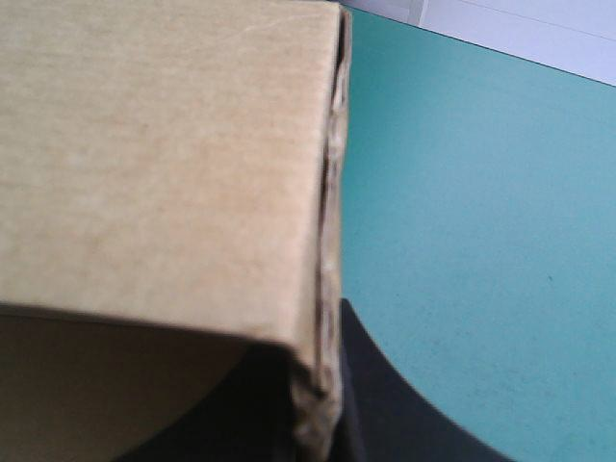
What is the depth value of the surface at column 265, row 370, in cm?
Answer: 8.5 centimetres
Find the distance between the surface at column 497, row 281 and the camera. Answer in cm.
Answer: 27.0 centimetres
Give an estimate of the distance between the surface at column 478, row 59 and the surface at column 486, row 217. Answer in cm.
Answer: 16.2 centimetres
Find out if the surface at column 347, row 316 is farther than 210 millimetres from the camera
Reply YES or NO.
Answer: NO
